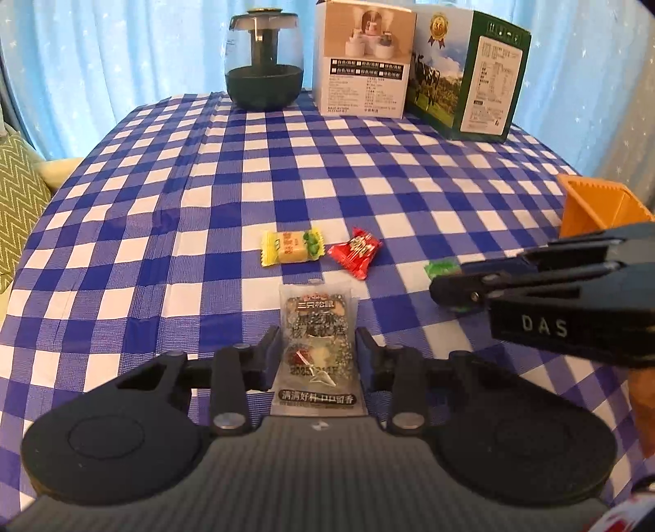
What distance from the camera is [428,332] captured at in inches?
7.37

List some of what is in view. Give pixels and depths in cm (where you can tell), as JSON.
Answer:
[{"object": "orange container", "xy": [602, 205]}, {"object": "tabletop", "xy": [123, 205], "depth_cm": 25.9}, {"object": "white box", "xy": [364, 61], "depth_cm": 37.6}, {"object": "clear sesame-cake packet", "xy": [317, 327]}, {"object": "yellow candy", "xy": [292, 246], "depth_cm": 22.0}, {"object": "red candy", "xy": [355, 253], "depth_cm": 21.6}]

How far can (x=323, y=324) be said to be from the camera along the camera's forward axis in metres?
0.153

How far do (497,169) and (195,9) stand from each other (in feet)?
2.478

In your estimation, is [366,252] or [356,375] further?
[366,252]

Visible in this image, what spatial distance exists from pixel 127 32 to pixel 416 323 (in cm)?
94.1

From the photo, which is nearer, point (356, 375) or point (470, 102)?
point (356, 375)

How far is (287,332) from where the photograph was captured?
151 mm

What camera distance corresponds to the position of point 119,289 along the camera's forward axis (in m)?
0.193

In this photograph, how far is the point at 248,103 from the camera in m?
0.427

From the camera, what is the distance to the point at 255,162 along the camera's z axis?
315mm

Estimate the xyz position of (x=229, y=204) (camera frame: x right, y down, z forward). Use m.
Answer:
(-0.081, -0.049, 0.264)

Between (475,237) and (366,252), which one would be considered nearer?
(366,252)

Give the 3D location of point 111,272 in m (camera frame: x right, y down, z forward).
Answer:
(-0.165, 0.011, 0.203)

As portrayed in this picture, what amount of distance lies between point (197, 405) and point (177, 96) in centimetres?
60.8

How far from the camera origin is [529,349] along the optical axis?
177mm

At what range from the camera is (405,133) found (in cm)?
39.5

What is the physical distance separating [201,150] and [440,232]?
0.284 meters
